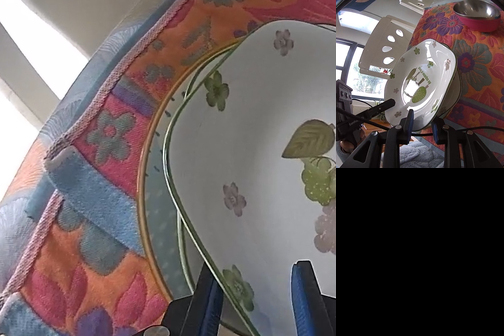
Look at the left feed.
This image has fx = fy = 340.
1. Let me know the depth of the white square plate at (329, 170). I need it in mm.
~156 mm.
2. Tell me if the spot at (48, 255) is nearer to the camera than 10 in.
Yes.
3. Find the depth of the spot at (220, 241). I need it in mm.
~119 mm.
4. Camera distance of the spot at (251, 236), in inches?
~5.2 in.
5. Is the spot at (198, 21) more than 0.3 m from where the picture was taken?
No.
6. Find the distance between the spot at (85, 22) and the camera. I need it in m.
~0.274 m.
